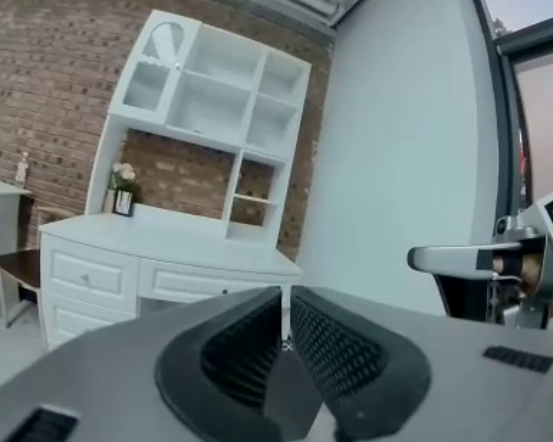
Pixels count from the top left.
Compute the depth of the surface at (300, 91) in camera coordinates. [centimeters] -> 117.8 centimeters
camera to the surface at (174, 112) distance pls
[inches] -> 41.9 inches
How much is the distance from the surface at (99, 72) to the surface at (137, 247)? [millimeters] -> 1258 millimeters
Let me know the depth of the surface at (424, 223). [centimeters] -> 72.2 centimeters
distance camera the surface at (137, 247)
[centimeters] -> 73.2 centimeters
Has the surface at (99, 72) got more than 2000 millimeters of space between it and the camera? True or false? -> false
